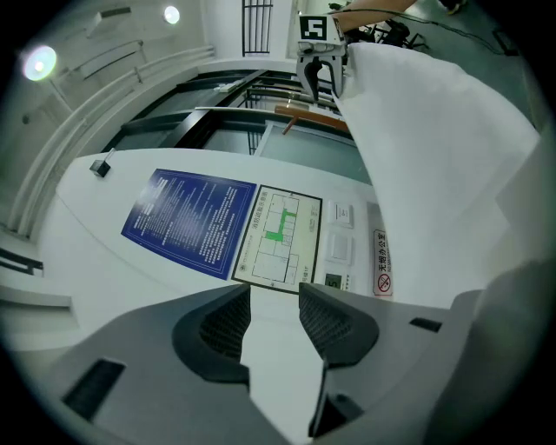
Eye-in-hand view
<question>Next: pixel (191, 280) or pixel (269, 151), which is closer to the camera?
1: pixel (191, 280)
2: pixel (269, 151)</question>
<answer>1</answer>
<question>what's the real distance pixel (225, 116) to pixel (339, 134)
1: 1721 mm
2: 873 mm
3: 1226 mm</question>
<answer>3</answer>
<question>At what distance from the camera does pixel (263, 311) appear?
1: 749 mm
2: 469 mm
3: 294 mm</question>
<answer>3</answer>
<question>Please tell me the depth of pixel (204, 246) as seen from the camera.
1: 100 mm
2: 185 mm
3: 55 mm
4: 339 mm</question>
<answer>4</answer>
<question>How far does pixel (225, 116) lie from the point of view of this shot?
1: 11717 mm
2: 1158 mm
3: 2504 mm
4: 5417 mm</question>
<answer>2</answer>
<question>Looking at this photo, what's the depth of pixel (339, 134)?
1: 1144 mm
2: 2442 mm</question>
<answer>1</answer>
